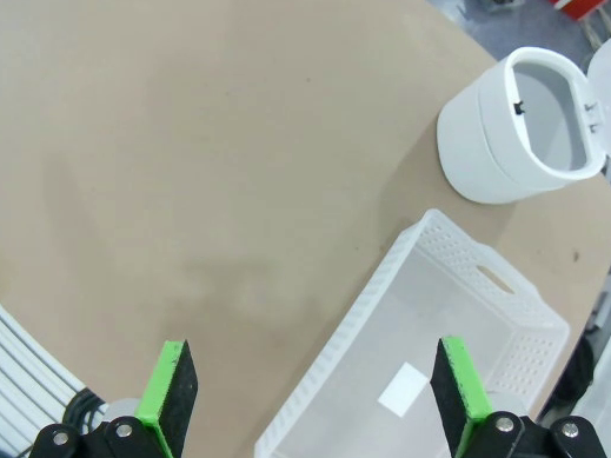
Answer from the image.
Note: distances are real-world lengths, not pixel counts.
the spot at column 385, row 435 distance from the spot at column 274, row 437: 14.0 centimetres.
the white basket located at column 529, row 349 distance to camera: 41.9 centimetres.
